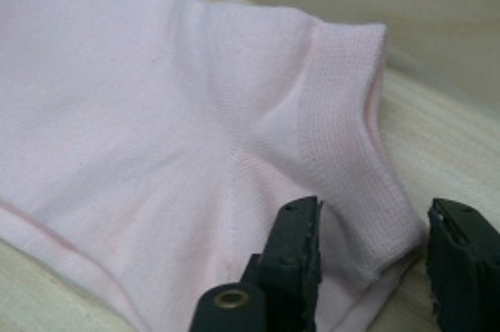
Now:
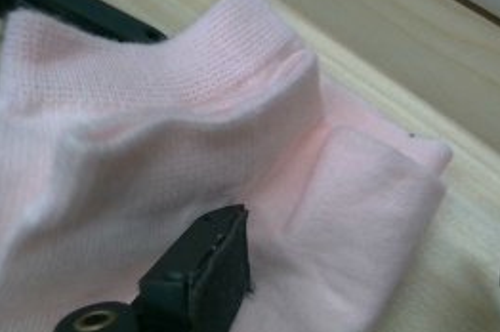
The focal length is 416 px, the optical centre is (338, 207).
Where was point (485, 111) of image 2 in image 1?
out of view
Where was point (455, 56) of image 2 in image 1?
out of view
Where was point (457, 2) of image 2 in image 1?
out of view
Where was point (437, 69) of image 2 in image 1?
out of view
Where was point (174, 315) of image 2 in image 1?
on the gripper
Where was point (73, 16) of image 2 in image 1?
moved
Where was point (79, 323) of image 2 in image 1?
on the gripper
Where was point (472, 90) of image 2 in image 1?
out of view
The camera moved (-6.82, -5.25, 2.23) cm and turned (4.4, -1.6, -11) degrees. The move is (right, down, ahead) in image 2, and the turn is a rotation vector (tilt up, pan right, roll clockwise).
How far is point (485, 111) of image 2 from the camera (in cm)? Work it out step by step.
Same point in image 1: out of view, so can't triangulate
Estimated depth ≈ 13.3 cm
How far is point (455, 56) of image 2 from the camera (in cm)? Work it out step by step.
Same point in image 1: out of view, so can't triangulate
Estimated depth ≈ 14.1 cm
